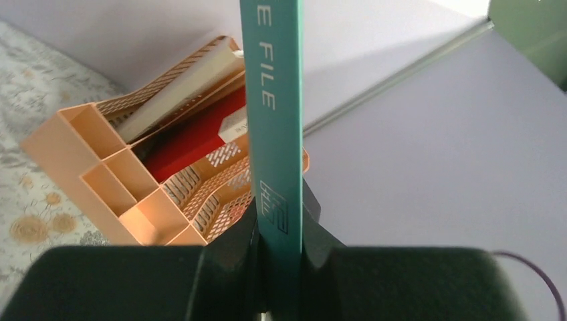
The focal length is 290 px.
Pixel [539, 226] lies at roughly 77.5 cm from the camera.
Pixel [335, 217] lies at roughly 100.7 cm from the camera.
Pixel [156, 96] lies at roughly 45.2 cm from the camera.
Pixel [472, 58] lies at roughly 95.2 cm from the camera.
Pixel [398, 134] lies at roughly 98.7 cm from the camera.
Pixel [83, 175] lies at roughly 40.9 cm from the camera.
